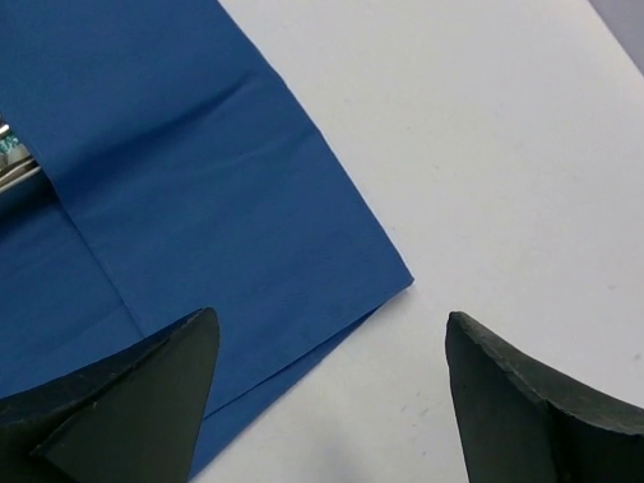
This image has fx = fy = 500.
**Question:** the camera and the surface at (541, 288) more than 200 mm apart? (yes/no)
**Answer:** yes

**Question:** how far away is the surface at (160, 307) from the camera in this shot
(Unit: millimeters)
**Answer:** approx. 261 mm

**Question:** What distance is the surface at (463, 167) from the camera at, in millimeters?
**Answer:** approx. 347 mm

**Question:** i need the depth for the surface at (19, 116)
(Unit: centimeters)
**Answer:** approx. 23.2 cm

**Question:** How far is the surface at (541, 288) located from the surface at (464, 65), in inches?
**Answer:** approx. 6.8 in

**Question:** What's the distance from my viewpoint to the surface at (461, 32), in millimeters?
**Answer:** approx. 379 mm

